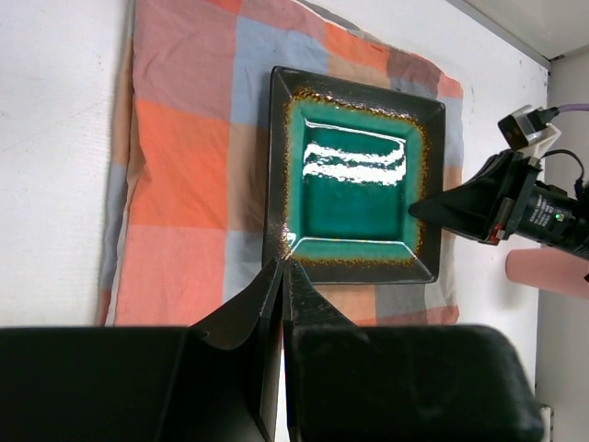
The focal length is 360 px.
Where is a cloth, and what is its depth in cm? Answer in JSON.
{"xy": [187, 189], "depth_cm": 31.9}
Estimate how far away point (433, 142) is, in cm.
41.0
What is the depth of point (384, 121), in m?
0.40
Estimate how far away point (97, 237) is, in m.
0.29
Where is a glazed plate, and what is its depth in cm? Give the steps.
Position in the image: (356, 149)
Endpoints: (350, 282), (359, 83)
Span in pixels = sqrt((359 - 350)^2 + (282 - 83)^2) = 199 px
Real span ≈ 20.9 cm
Depth = focal length * real span / span in pixels = 360 * 20.9 / 199 = 37.8 cm
